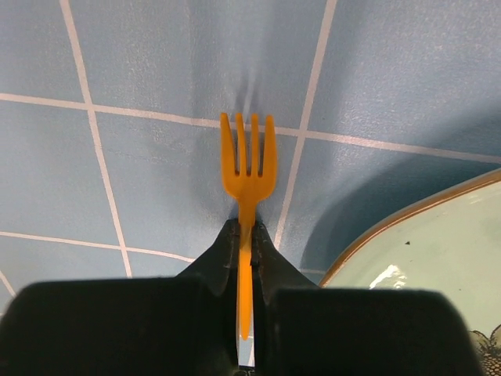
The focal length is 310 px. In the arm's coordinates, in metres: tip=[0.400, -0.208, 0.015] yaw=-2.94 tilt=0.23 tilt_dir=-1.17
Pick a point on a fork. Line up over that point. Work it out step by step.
Fork: at (247, 187)
Going straight down, the gripper lands at: (247, 229)
Offset right in the picture ≈ 0.000 m
Offset up in the picture ≈ 0.029 m
Picture right, in the arm's axes = (cos(yaw), sin(yaw)) = (cos(-2.94), sin(-2.94)) = (-0.980, -0.200)
Picture up, in the arm's axes = (-sin(yaw), cos(yaw)) = (0.200, -0.980)
Move = offset right × picture right + offset up × picture up = 0.000 × (-0.980, -0.200) + 0.029 × (0.200, -0.980) = (0.006, -0.028) m
Goal = tip + move = (0.400, -0.208) + (0.006, -0.028) = (0.406, -0.236) m
Length of the move = √(0.006² + (-0.028)²) = 0.029 m
Lined up before the move (within 0.02 m)? 0.029 ≥ 0.02, so no
